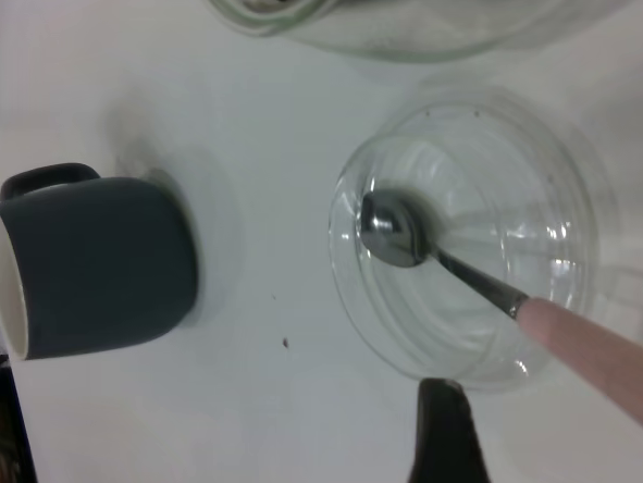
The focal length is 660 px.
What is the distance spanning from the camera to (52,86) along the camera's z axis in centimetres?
49.1

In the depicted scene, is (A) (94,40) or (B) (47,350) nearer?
(B) (47,350)

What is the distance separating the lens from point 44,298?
0.991ft

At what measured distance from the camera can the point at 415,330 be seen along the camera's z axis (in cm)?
22.4

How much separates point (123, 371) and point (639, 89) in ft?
1.363

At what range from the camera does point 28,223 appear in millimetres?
309

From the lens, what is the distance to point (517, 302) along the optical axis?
7.07 inches

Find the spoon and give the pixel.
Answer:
[589, 349]

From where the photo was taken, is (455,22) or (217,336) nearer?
(455,22)

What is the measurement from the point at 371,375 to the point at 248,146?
0.113 meters

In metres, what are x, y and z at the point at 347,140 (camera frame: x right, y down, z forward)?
(0.009, -0.036, 0.235)

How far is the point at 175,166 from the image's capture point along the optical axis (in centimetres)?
35.1

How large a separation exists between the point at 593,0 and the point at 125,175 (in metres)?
0.314

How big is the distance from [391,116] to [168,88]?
166 millimetres

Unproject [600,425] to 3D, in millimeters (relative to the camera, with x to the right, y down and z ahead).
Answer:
(73, 48, 174)

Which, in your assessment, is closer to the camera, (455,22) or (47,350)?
(455,22)

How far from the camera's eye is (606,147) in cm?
15.9

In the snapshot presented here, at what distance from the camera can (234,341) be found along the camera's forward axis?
0.333 metres
